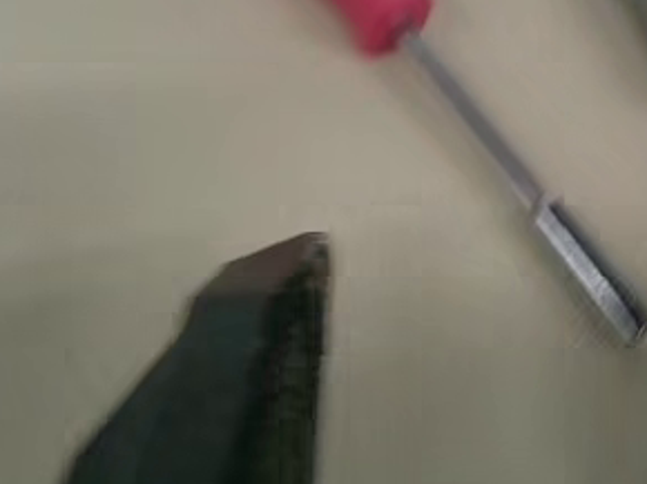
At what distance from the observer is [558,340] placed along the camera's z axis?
0.510 feet

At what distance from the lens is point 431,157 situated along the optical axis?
0.18 meters

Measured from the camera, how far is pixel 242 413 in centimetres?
6.7

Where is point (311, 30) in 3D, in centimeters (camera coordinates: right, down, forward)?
(-0.2, -4.6, 18.8)

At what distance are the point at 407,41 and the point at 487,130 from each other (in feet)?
0.09

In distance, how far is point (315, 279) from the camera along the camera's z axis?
9.1 centimetres

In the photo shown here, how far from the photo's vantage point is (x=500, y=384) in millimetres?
145

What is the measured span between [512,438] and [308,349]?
6.3cm

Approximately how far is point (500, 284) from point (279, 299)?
89 millimetres

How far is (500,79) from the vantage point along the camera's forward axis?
191 mm

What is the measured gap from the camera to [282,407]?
0.07 m

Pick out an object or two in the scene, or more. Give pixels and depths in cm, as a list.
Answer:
- screwdriver (375, 14): 18.4 cm

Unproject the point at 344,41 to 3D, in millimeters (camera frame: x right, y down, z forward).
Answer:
(5, -44, 189)

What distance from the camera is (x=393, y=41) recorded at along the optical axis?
19.0 centimetres
